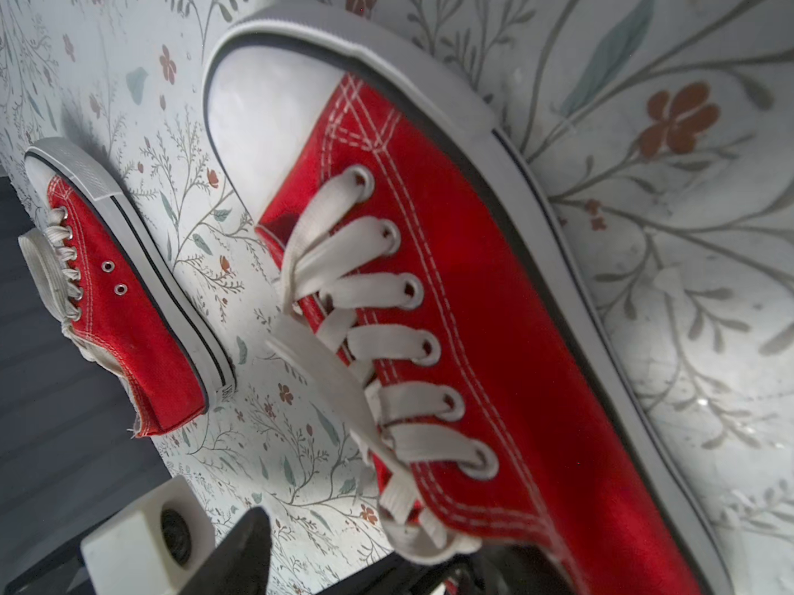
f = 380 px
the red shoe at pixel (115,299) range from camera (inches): 10.9
